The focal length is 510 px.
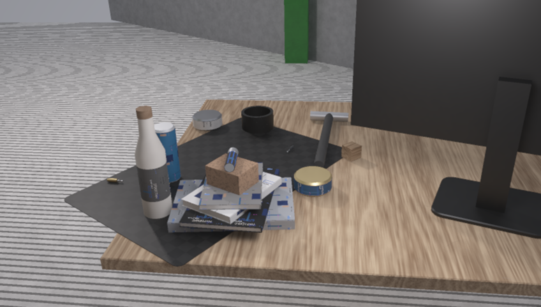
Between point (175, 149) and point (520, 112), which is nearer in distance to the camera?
point (520, 112)

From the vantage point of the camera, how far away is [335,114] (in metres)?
1.477

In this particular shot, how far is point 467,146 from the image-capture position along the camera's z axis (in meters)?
1.324

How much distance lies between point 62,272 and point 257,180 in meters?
1.152

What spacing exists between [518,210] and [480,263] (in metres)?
0.203

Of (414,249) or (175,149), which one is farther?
(175,149)

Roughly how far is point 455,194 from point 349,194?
22.3 centimetres

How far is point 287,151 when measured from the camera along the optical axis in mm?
1310

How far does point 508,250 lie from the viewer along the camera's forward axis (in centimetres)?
93.5

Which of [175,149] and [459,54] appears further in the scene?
[175,149]

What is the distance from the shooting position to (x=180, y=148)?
1351mm

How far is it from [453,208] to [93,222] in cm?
157.7

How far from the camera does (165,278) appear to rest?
181.5cm

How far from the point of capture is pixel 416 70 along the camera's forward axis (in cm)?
101.4

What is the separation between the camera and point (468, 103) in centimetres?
99.6

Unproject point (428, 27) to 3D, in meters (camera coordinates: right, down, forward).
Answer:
(0.300, -0.239, 0.972)

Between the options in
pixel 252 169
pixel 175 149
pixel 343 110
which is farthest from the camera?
pixel 343 110

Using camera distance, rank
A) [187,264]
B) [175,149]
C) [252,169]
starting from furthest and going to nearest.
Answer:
[175,149], [252,169], [187,264]

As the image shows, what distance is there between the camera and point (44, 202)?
2.302 meters

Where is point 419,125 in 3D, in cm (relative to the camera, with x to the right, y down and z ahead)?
(30.9, -5.8, 105.9)

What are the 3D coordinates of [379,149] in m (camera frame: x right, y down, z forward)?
(0.282, -0.011, 1.323)

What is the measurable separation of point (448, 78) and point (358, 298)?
0.946m

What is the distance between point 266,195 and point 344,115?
506mm
